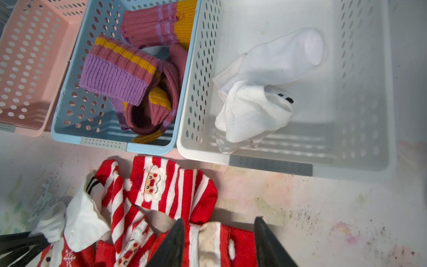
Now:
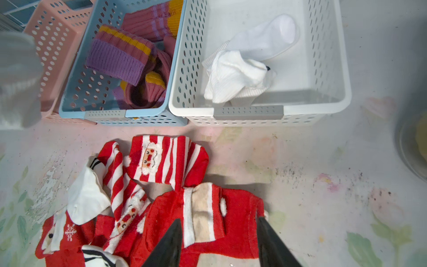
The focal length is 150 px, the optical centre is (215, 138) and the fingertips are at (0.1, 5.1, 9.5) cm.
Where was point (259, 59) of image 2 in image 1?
[279, 82]
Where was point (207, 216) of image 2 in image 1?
[214, 259]
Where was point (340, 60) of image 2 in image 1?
[386, 119]
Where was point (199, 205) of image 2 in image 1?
[206, 245]
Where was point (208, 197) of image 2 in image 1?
[216, 237]
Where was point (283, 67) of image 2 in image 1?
[306, 94]
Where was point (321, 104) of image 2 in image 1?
[356, 168]
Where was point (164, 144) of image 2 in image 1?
[168, 169]
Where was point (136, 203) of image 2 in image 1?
[139, 237]
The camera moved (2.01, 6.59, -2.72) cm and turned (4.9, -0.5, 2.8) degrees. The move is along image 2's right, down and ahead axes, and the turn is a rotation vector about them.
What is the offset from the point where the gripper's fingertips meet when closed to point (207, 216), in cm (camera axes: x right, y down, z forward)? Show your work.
Match in image 1: (214, 259)
Lens distortion: small
Without the rotation = (214, 259) rotated by (-4.9, 0.5, -2.8) degrees = (222, 282)
Disparity in y = 282 − 216 = 66 px
Pixels from centre = 282 − 138 = 144 px
Depth = (focal length × move down − pixels from centre × move ahead) ÷ disparity = (150 × 6.59 − 144 × (-2.72)) ÷ 66 = (988.5 − (-391.68)) ÷ 66 = 1380.18 ÷ 66 = 20.9 cm
Right of the camera ≈ -1.1 cm
Down from the camera ≈ 10.1 cm
From the fingertips = (right, down, depth) − fingertips = (-1.1, 10.1, 20.9) − (0.1, 5.1, 9.5) = (-1.2, 5.0, 11.4) cm
Would the fingertips close on that exact spot? no
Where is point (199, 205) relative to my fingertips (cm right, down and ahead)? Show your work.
Match in image 1: (206, 245)
Lens distortion: small
Without the rotation = (206, 245) rotated by (-4.9, 0.5, -2.8) degrees = (213, 266)
Disparity in y = 266 − 205 = 61 px
Pixels from centre = 266 − 138 = 128 px
Depth = (focal length × move down − pixels from centre × move ahead) ÷ disparity = (150 × 6.59 − 128 × (-2.72)) ÷ 61 = (988.5 − (-348.16)) ÷ 61 = 1336.66 ÷ 61 = 21.9 cm
Right of the camera ≈ -2.3 cm
Down from the camera ≈ 9.1 cm
From the fingertips = (right, down, depth) − fingertips = (-2.3, 9.1, 21.9) − (0.1, 5.1, 9.5) = (-2.4, 4.0, 12.4) cm
Would the fingertips close on that exact spot? no
